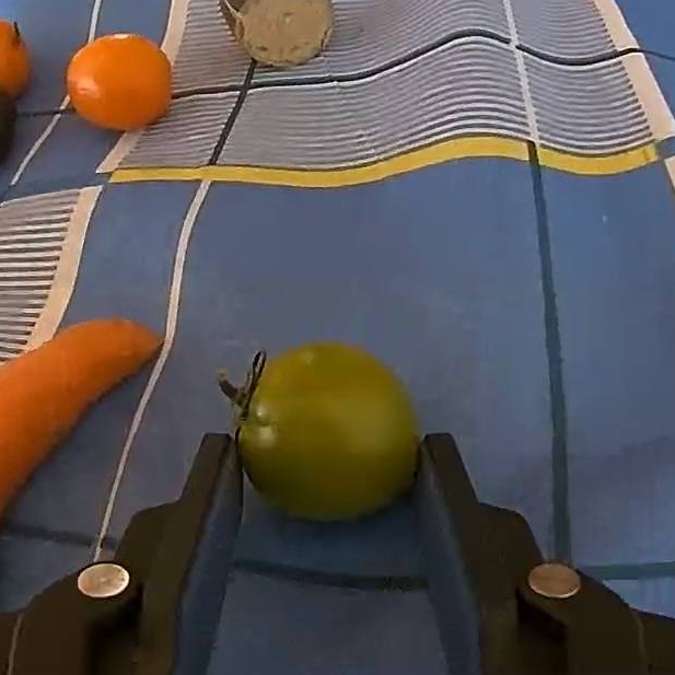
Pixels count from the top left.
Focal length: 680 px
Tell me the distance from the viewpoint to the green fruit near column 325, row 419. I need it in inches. I'd estimate 4.3 inches.
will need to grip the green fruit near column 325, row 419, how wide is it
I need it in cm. About 3.1 centimeters.
